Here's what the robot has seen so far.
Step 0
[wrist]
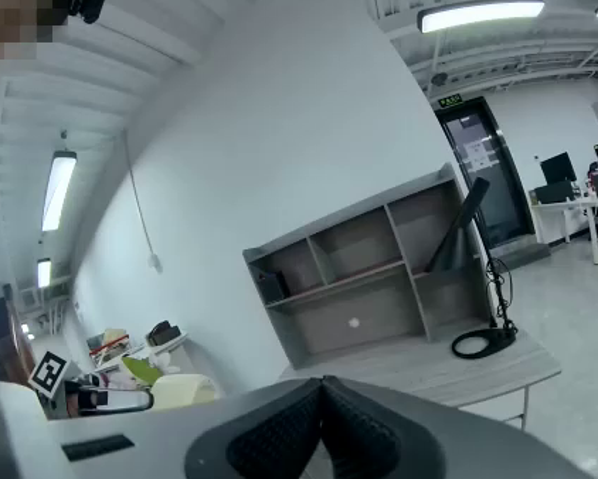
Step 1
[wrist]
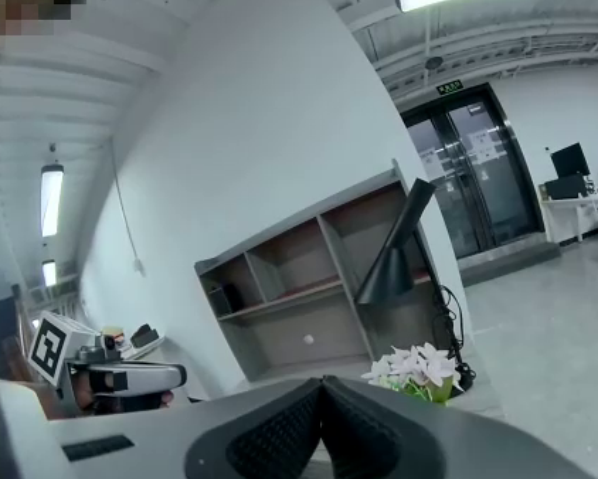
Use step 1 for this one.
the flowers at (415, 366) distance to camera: 12.7 inches.
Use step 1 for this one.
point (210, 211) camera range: 41.1 inches.
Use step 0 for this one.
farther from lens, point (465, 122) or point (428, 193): Point (465, 122).
